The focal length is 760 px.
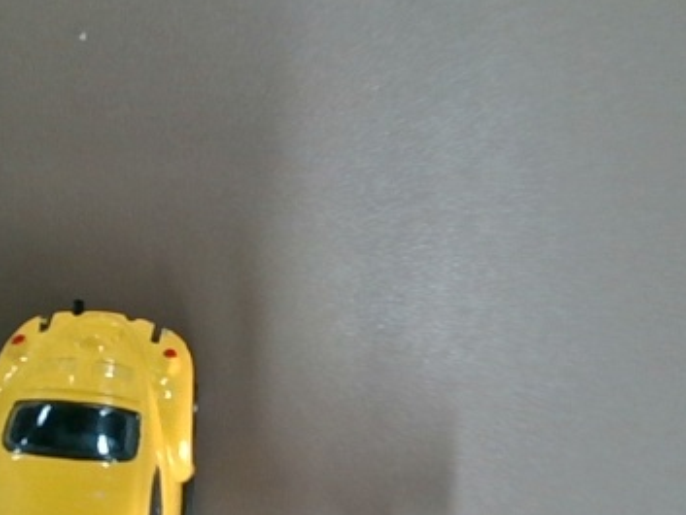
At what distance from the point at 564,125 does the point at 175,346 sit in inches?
3.89

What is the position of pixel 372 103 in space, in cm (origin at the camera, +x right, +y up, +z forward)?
(0.6, 3.4, 17.1)

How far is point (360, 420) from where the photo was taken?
0.572ft

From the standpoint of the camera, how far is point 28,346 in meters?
0.141

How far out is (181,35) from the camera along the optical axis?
0.165 meters

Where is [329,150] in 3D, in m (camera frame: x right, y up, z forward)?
(-0.003, 0.024, 0.170)

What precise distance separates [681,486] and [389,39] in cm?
12.5

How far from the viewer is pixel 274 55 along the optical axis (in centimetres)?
16.8

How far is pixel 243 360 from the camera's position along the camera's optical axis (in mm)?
171

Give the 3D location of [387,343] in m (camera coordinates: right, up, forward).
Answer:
(0.010, -0.020, 0.174)

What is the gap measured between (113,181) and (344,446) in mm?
80

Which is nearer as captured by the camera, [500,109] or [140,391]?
[140,391]

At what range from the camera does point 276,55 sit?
168mm

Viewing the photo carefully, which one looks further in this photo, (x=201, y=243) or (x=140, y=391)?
(x=201, y=243)

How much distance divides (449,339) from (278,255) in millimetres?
44

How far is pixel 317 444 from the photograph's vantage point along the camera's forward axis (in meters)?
0.173

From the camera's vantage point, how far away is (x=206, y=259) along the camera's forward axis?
0.168 m

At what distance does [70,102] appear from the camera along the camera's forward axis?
163 mm

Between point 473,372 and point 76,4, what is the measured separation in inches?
4.75

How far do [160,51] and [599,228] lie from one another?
106mm
